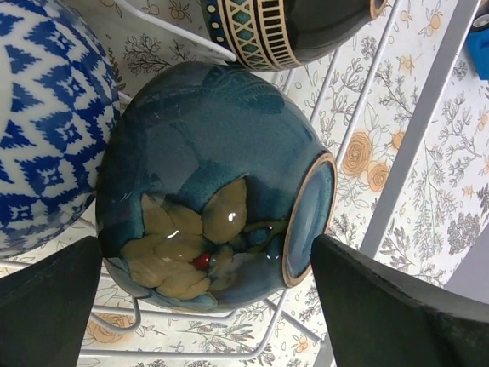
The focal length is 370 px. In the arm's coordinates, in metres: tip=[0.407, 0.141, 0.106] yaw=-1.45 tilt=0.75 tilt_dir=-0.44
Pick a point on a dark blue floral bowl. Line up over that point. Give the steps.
Dark blue floral bowl: pixel (209, 183)
Where the gripper would land: (205, 241)
Error right in the picture ≈ -0.005 m
Error up in the picture ≈ 0.028 m
Picture right, in the arm's axes = (cos(yaw), sin(yaw)) = (cos(-1.45), sin(-1.45)) = (0.121, -0.993)
Picture up, in the arm's axes = (-sin(yaw), cos(yaw)) = (0.993, 0.121)
Move = error right × picture right + error up × picture up = -0.005 × (0.121, -0.993) + 0.028 × (0.993, 0.121) = (0.027, 0.008) m
New position = tip + move = (0.407, 0.141) + (0.027, 0.008) = (0.434, 0.149) m
Length of the move = √(0.027² + 0.008²) = 0.028 m
Lined up before moving (within 0.02 m)? 0.028 ≥ 0.02, so no
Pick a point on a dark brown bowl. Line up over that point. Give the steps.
Dark brown bowl: pixel (287, 25)
Where the gripper would land: (205, 241)
Error right in the picture ≈ 0.038 m
Error up in the picture ≈ 0.084 m
Picture right, in the arm's axes = (cos(yaw), sin(yaw)) = (cos(-1.45), sin(-1.45)) = (0.121, -0.993)
Picture up, in the arm's axes = (-sin(yaw), cos(yaw)) = (0.993, 0.121)
Move = error right × picture right + error up × picture up = 0.038 × (0.121, -0.993) + 0.084 × (0.993, 0.121) = (0.088, -0.028) m
New position = tip + move = (0.407, 0.141) + (0.088, -0.028) = (0.495, 0.113) m
Length of the move = √(0.088² + (-0.028)²) = 0.092 m
Lined up before moving (within 0.02 m)? 0.092 ≥ 0.02, so no
